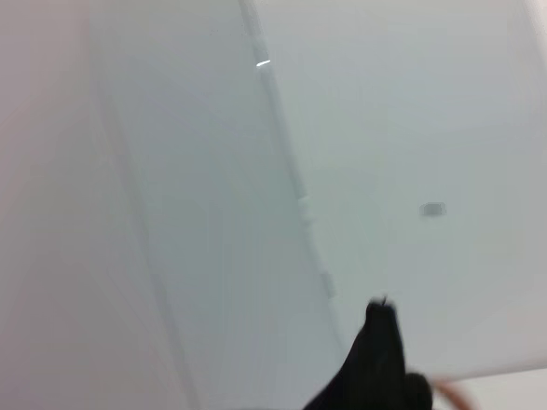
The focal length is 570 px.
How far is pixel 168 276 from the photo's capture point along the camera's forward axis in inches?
25.25

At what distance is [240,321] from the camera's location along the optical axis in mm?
739

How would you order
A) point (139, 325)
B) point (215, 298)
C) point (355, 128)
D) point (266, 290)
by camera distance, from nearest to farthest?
point (139, 325) → point (215, 298) → point (266, 290) → point (355, 128)

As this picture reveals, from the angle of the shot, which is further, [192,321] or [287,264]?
[287,264]

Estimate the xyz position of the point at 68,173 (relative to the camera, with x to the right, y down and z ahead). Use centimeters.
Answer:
(-20.2, -3.1, 55.8)

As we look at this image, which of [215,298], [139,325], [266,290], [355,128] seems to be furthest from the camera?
[355,128]

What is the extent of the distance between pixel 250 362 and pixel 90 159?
0.330 meters

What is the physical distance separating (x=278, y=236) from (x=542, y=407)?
41.6 centimetres

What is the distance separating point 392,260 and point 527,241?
197 mm

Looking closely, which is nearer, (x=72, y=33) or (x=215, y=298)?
(x=72, y=33)

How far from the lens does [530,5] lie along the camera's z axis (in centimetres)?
79.4

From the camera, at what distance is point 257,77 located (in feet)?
3.071

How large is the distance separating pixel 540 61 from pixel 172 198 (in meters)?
0.536

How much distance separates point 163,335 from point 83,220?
6.03 inches

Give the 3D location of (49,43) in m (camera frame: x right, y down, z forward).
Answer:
(-0.228, -0.165, 0.579)

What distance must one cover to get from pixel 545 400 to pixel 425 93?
17.73 inches

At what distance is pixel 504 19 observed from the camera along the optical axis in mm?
804

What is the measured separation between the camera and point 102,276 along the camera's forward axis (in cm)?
56.1

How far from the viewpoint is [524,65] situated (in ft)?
2.628

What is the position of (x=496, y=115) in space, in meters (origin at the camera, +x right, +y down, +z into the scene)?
(0.318, -0.129, 0.824)

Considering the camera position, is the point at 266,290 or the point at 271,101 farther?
the point at 271,101

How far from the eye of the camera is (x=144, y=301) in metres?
0.602

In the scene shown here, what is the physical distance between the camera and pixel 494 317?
0.862m
